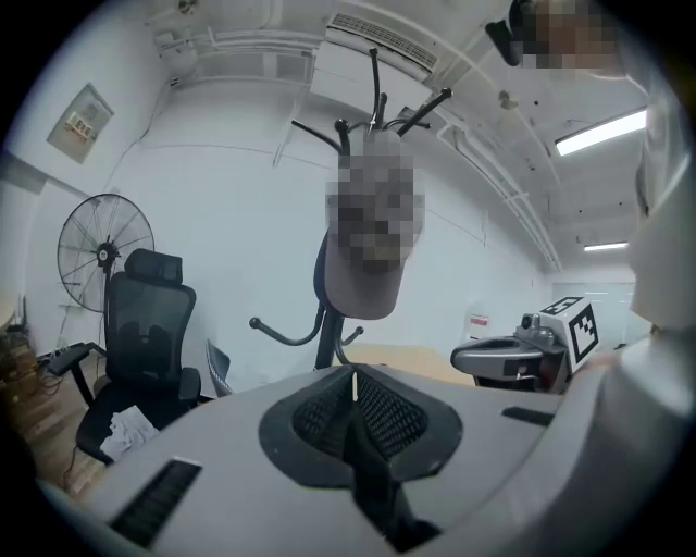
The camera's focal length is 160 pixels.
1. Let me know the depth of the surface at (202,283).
Measured from the camera, the surface at (202,283) is 97.5cm away.
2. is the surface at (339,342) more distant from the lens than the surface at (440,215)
no
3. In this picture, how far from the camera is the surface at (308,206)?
Measured from the camera, the surface at (308,206) is 121.4cm away.
